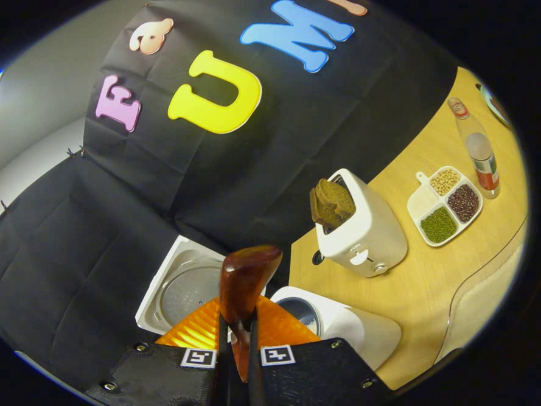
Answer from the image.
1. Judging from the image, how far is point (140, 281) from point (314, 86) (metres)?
Straight line: 1.144 m.
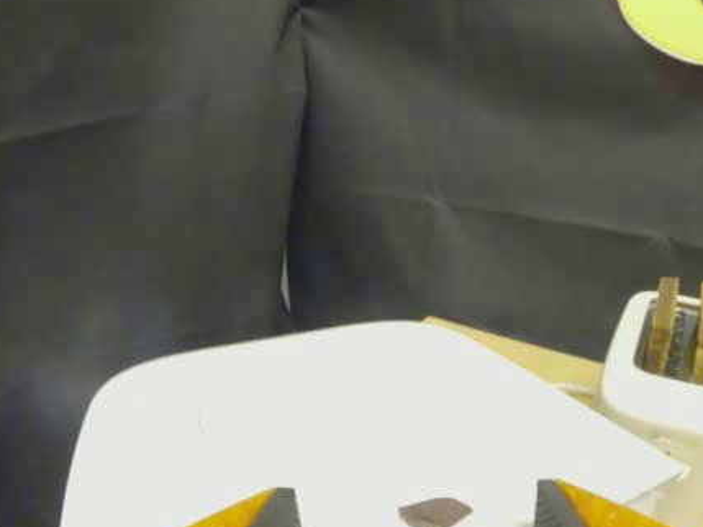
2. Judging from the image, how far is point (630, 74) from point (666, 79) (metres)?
Straight line: 0.042 m.
